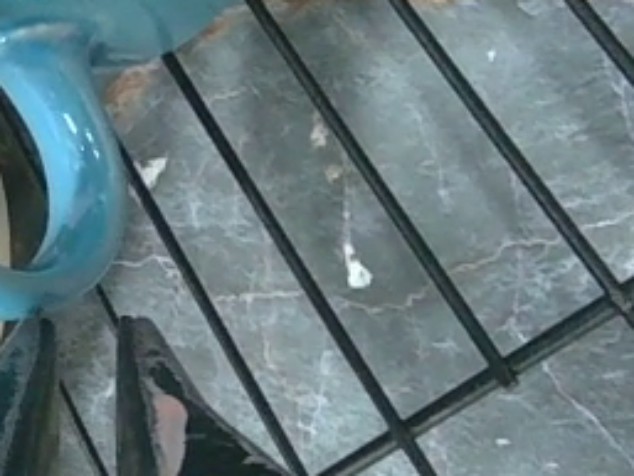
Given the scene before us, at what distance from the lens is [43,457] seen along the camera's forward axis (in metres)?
0.108

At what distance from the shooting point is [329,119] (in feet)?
0.615

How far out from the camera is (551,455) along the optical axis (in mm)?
173

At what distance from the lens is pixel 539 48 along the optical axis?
172mm

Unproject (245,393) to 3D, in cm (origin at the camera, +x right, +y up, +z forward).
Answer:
(-1.4, -2.8, 19.8)

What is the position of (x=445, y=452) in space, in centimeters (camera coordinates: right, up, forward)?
(1.9, -3.4, 18.1)

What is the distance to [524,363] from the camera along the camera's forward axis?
0.174 m

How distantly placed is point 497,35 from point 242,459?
10.0 cm

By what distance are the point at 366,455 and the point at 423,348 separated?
0.021 metres

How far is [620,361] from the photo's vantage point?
16.8 cm

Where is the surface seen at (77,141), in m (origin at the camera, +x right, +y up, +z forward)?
(-0.032, 0.013, 0.138)

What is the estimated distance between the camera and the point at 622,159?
0.167 metres

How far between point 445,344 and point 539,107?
4.0 centimetres

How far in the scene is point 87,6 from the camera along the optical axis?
134mm

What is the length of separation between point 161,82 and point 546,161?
0.074 meters

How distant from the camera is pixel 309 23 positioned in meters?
0.190
